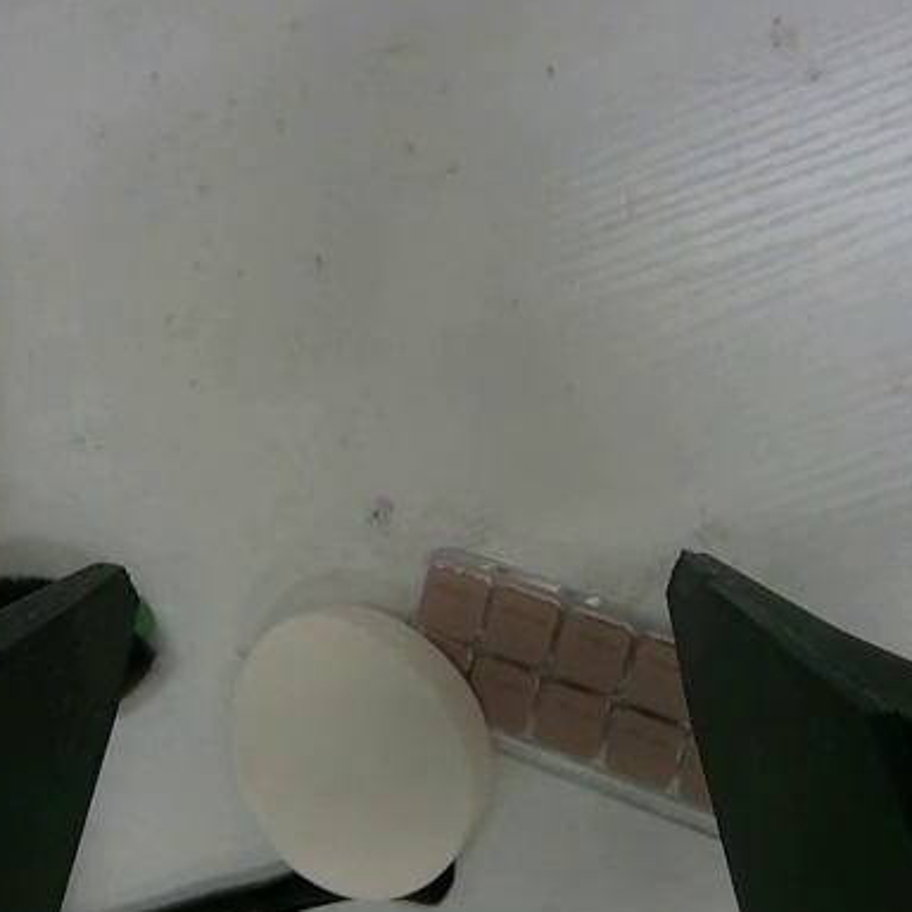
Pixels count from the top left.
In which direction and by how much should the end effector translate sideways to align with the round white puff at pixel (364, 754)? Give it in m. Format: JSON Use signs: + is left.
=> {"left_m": 0.015}
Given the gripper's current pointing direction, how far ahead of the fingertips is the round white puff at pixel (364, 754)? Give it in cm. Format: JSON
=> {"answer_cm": 3.0}
